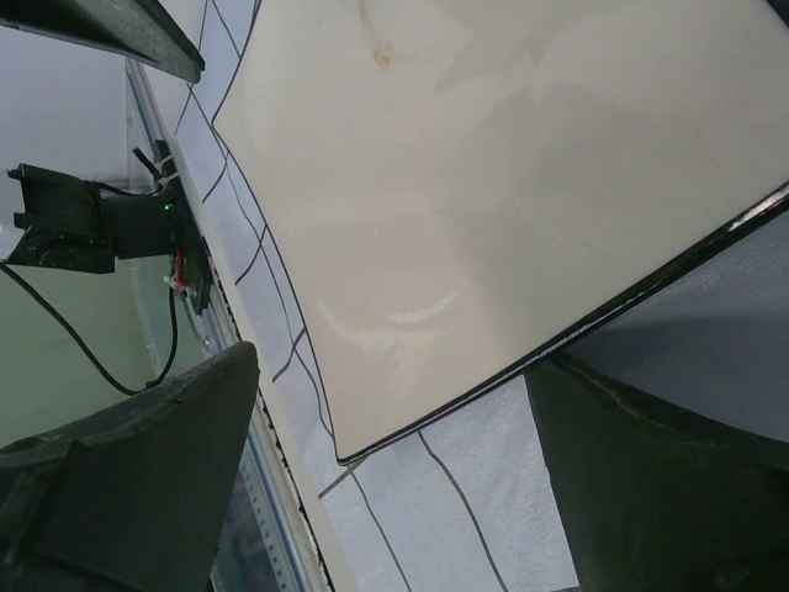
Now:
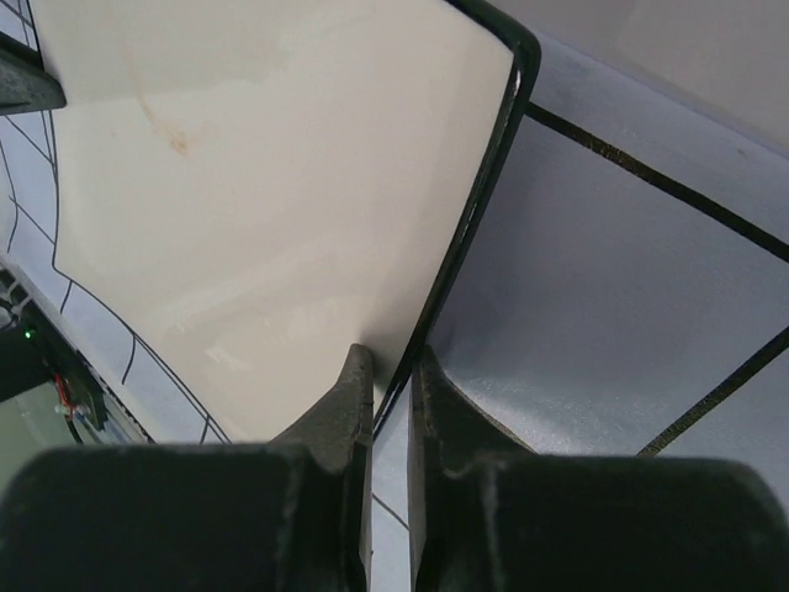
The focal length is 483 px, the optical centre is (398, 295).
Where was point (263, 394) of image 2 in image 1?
[392, 355]
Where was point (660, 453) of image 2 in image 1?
on the gripper
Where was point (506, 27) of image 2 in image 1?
out of view
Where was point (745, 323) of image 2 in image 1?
out of view
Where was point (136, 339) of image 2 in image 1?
[268, 239]
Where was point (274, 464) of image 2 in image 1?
on the gripper
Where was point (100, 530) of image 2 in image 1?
on the gripper
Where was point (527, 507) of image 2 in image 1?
on the gripper
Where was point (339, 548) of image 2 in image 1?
on the gripper
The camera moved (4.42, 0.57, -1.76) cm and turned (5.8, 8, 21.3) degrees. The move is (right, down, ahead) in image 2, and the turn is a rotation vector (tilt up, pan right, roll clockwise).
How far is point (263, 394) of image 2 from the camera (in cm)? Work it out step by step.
Match in image 1: (392, 355)
Lens distortion: small
Corrected for the turn = (392, 355) rotated by (-5.8, -8, -21.3) degrees = (357, 416)
Disparity in x = 357 − 263 = 94 px
Pixels from centre = 357 − 398 = -41 px
Depth = (focal length × move right − pixels from centre × move ahead) / disparity = (483 × 4.42 − (-41) × (-1.76)) / 94 = (2134.86 − 72.16) / 94 = 2062.7 / 94 = 21.9 cm
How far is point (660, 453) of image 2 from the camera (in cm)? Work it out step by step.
Match in image 1: it moves with the camera, so can't triangulate
Depth ≈ 11.3 cm
